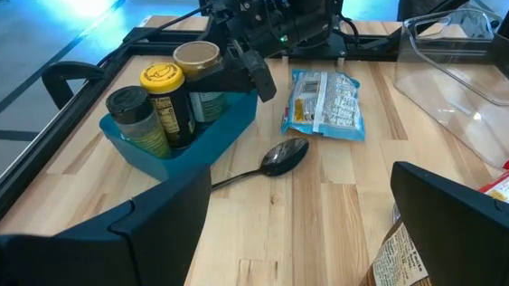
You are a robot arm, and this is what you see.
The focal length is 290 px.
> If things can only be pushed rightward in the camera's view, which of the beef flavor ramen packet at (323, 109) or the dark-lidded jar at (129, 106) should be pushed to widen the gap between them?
the beef flavor ramen packet
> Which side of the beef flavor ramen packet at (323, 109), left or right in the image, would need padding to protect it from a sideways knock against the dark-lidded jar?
left
